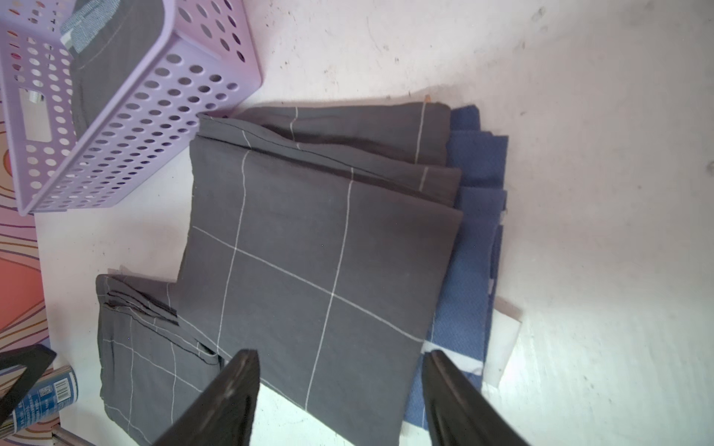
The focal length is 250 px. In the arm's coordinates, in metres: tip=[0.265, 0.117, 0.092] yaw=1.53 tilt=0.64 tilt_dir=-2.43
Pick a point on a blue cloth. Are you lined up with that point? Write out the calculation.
Blue cloth: pixel (459, 332)
Going straight down, the gripper lands at: (397, 309)
Offset right in the picture ~ 0.034 m
Offset up in the picture ~ -0.009 m
Picture right, in the arm's axes = (cos(yaw), sin(yaw)) = (cos(1.53), sin(1.53)) = (0.041, 0.999)
Picture up, in the arm's axes = (-sin(yaw), cos(yaw)) = (-0.999, 0.041)
Move = offset right * picture right + offset up * picture up = 0.034 * (0.041, 0.999) + (-0.009) * (-0.999, 0.041) = (0.010, 0.034) m
Target = tip + move = (0.265, 0.117) + (0.010, 0.034) = (0.275, 0.151) m
Distance to move = sqrt(0.010**2 + 0.034**2) = 0.035 m
Lined up (within 0.02 m)? 0.035 >= 0.02, so no
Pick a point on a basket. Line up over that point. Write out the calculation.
Basket: pixel (197, 71)
Going straight down, the gripper lands at: (397, 309)
Offset right in the picture ~ -0.140 m
Offset up in the picture ~ 0.151 m
Picture right, in the arm's axes = (cos(yaw), sin(yaw)) = (cos(1.53), sin(1.53)) = (0.041, 0.999)
Picture up, in the arm's axes = (-sin(yaw), cos(yaw)) = (-0.999, 0.041)
Move = offset right * picture right + offset up * picture up = -0.140 * (0.041, 0.999) + 0.151 * (-0.999, 0.041) = (-0.157, -0.134) m
Target = tip + move = (0.265, 0.117) + (-0.157, -0.134) = (0.108, -0.017) m
Distance to move = sqrt((-0.157)**2 + (-0.134)**2) = 0.206 m
Lined up before moving (within 0.02 m)? 0.206 >= 0.02, so no
